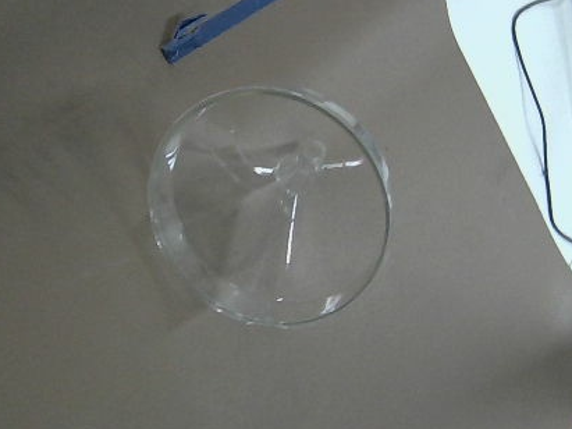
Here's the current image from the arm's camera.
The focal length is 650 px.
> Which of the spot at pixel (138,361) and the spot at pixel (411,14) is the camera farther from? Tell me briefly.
The spot at pixel (411,14) is the more distant one.
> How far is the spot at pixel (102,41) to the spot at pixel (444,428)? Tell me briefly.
About 0.312 metres apart.
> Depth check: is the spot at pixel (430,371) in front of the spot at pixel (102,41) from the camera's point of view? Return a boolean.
False
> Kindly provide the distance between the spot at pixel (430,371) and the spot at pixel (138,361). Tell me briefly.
Roughly 0.201 metres in a straight line.
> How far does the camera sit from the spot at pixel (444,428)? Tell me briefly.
Approximately 0.420 metres.
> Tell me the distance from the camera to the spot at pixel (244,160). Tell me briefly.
It's about 0.351 metres away.
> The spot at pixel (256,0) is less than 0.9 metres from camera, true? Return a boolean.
True
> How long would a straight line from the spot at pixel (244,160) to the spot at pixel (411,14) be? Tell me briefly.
Best guess: 0.181 metres.
